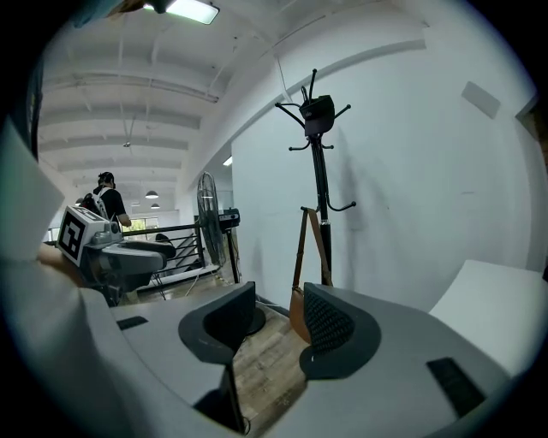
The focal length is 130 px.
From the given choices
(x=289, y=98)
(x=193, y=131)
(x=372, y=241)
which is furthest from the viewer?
(x=193, y=131)

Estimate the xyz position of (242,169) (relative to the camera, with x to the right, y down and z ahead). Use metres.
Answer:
(-0.411, -0.609, 1.553)

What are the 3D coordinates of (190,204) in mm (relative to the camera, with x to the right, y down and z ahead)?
(-2771, -452, 3781)

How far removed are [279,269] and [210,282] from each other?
1.606 metres

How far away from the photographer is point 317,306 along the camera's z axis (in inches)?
3.33

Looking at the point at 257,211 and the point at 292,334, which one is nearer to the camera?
the point at 292,334

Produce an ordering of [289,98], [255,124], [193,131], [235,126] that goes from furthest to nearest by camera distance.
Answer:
[193,131] → [235,126] → [255,124] → [289,98]

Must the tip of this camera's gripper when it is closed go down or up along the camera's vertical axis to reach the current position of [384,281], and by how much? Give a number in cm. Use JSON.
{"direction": "down", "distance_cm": 32.7}

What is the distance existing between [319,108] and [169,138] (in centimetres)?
508.4

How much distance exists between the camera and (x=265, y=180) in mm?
1267

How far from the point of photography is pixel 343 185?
0.758 meters

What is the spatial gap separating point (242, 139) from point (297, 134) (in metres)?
0.924

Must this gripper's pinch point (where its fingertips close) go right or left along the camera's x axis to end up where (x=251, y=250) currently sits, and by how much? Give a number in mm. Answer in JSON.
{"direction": "left", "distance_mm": 271}

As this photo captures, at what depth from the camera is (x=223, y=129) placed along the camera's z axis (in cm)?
187.1

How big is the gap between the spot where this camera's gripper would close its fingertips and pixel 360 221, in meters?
0.786

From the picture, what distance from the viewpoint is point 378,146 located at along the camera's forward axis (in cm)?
58.8

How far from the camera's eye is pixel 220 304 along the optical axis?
0.064 meters

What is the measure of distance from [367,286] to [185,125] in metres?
4.948

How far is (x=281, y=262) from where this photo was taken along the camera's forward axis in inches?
45.32

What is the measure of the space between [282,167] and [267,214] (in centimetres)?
46.4

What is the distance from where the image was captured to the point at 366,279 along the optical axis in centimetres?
65.8

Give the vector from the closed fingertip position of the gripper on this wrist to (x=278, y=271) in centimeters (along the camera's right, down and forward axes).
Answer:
(4.0, 46.1, 107.1)

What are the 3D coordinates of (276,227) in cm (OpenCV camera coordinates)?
(0.9, 8.6, 118.5)

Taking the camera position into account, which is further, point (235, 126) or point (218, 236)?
point (235, 126)

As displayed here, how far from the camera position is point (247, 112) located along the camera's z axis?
141.7cm

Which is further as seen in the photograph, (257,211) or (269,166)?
(257,211)

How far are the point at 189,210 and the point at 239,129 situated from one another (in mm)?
3382
